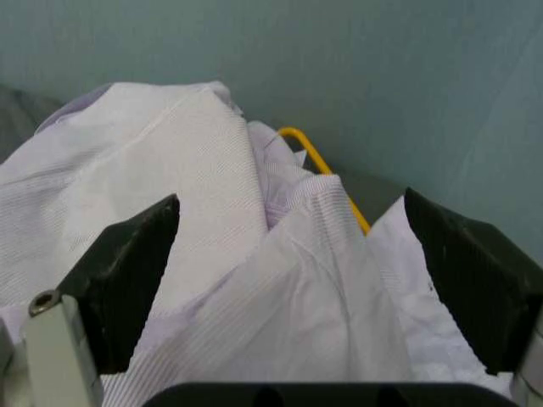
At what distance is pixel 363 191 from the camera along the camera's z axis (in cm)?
42.4

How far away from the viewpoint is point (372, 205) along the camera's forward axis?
16.34 inches

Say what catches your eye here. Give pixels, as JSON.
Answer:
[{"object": "shirt", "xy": [212, 220]}, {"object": "yellow hanger", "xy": [319, 162]}]
